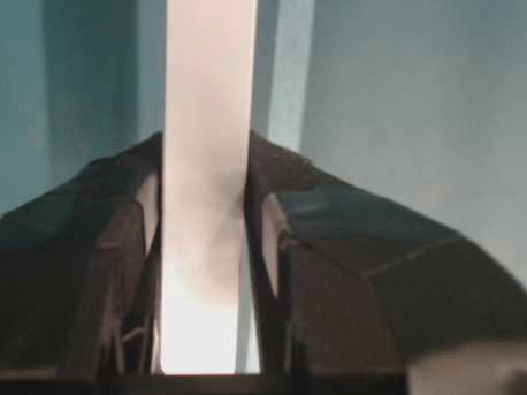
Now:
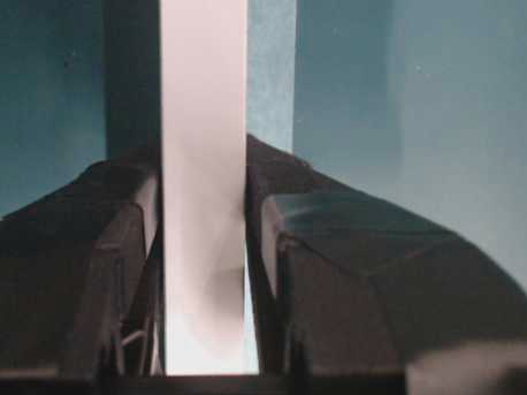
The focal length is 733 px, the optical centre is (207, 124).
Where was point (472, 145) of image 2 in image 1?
[440, 21]
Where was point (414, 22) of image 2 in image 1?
out of view
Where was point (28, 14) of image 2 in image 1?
out of view
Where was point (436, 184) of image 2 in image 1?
[413, 47]
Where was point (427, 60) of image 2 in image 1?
out of view
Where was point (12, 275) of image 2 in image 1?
on the gripper
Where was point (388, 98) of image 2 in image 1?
out of view
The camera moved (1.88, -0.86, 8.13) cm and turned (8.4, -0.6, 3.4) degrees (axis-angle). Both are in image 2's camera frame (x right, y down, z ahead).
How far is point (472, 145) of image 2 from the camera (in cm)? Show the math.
Same point in image 1: (440, 21)
Lens distortion: small
Corrected for the turn = (440, 21) rotated by (-8.4, 0.6, -3.4) degrees = (443, 115)
Parallax in y = 115 − 145 = -30 px
Pixels from centre = 115 − 124 = -9 px
Depth = (focal length × move down − pixels from centre × move ahead) / parallax = (733 × (-0.86) − (-9) × 8.13) / (-30) = (-630.38 − (-73.17)) / (-30) = -557.21 / (-30) = 18.6 cm
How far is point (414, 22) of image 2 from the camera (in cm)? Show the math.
Same point in image 1: out of view, so can't triangulate
Estimated depth ≈ 17.4 cm
